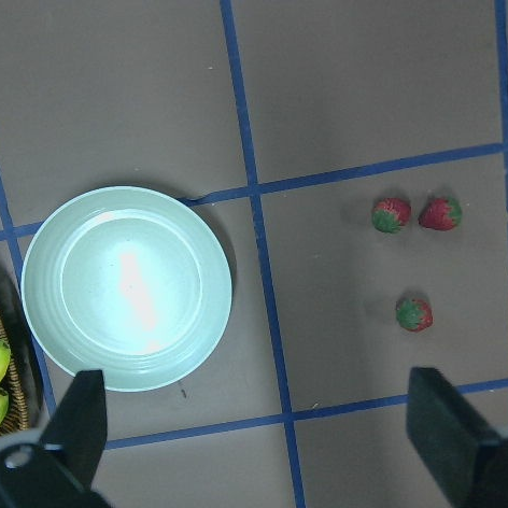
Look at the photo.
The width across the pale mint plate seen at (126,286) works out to 19.6 cm.
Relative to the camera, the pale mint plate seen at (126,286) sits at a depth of 48.5 cm.
